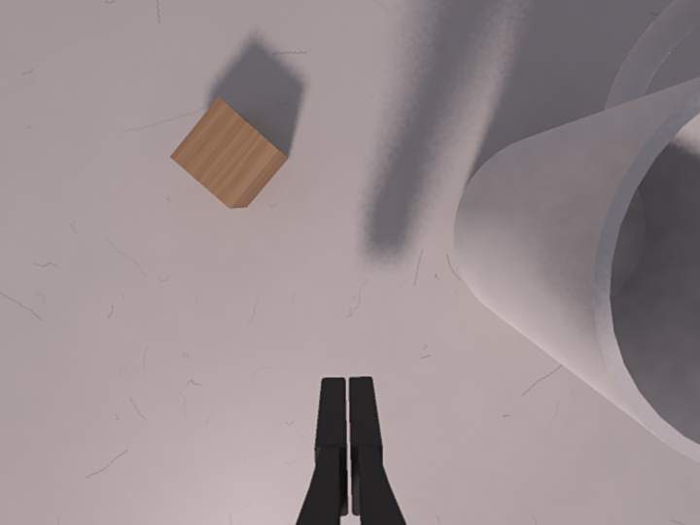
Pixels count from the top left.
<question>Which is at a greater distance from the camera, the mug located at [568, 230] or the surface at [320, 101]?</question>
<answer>Looks like the surface at [320, 101].</answer>
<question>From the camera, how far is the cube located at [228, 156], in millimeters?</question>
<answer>147 mm from the camera.</answer>
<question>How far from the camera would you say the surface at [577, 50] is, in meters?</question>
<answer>Approximately 0.167 m.</answer>
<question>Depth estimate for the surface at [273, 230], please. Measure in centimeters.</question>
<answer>Maybe 17.6 cm.</answer>
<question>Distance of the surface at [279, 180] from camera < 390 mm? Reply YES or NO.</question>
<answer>YES</answer>
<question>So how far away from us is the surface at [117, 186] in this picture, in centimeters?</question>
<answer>Roughly 17.3 cm from the viewpoint.</answer>
